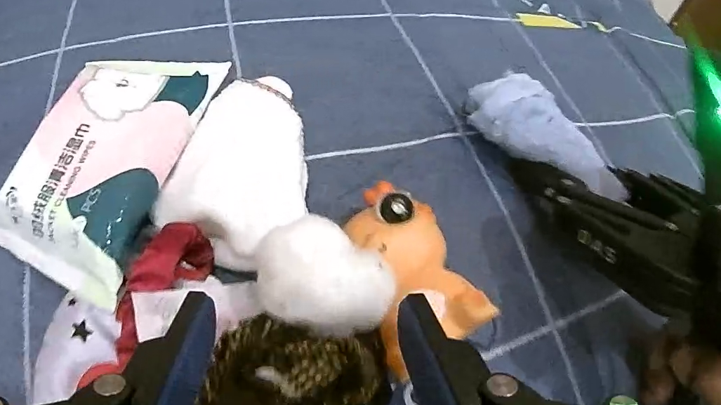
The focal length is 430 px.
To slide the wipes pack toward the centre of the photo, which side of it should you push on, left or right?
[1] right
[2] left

[2] left

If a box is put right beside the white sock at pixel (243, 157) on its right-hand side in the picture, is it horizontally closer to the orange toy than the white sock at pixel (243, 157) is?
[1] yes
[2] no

[1] yes

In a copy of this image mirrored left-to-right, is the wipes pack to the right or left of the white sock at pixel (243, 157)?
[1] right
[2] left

[1] right

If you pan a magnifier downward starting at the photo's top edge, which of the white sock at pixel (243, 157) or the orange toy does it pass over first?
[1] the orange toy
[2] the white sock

[2] the white sock

